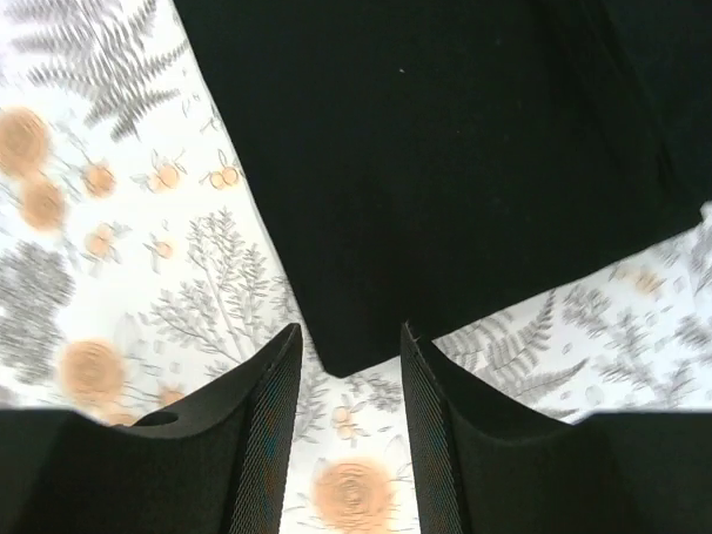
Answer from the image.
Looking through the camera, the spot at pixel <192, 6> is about 25.9 cm away.
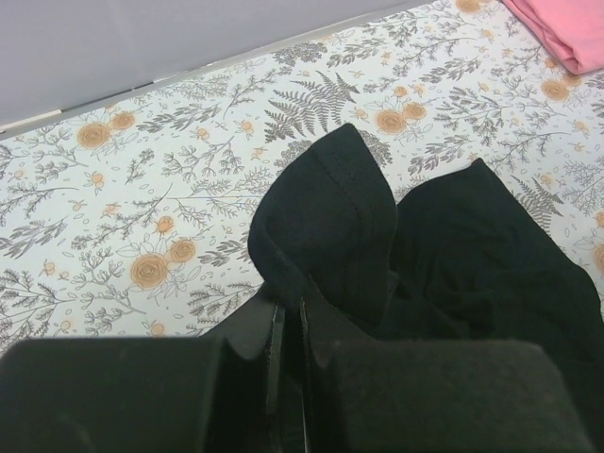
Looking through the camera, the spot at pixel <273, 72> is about 52.3 cm away.
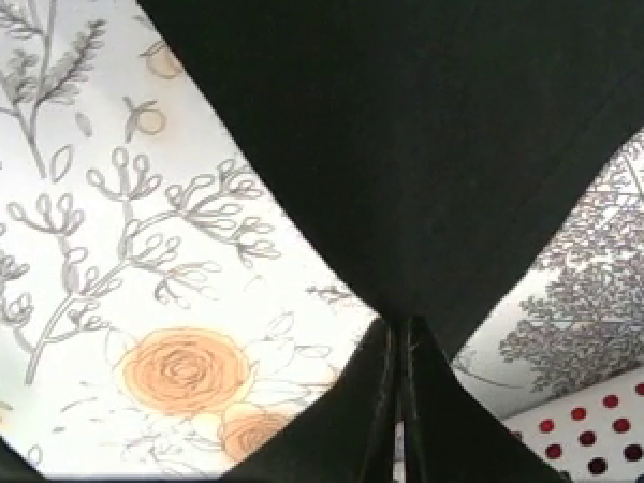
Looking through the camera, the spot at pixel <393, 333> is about 14.0 cm away.
